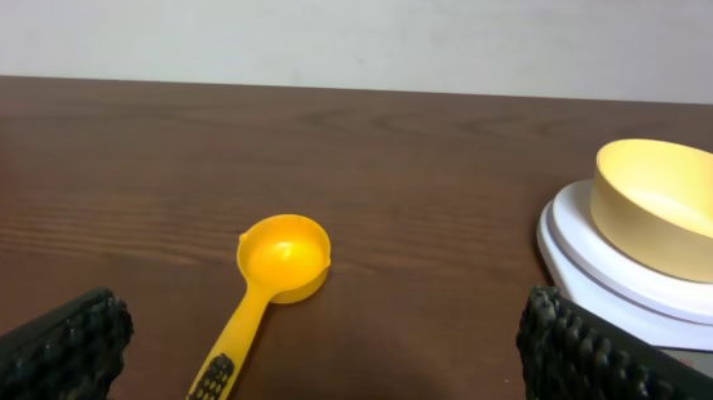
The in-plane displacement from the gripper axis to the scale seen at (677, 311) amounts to 216 mm to the right and 120 mm down.
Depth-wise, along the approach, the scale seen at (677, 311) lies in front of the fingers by 121 mm.
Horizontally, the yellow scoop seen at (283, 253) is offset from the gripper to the left.
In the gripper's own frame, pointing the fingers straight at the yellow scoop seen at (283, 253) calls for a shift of 32 mm to the left and 120 mm down.
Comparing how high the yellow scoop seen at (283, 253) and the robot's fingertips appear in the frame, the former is higher.
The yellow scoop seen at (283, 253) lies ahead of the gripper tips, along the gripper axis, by 178 mm.
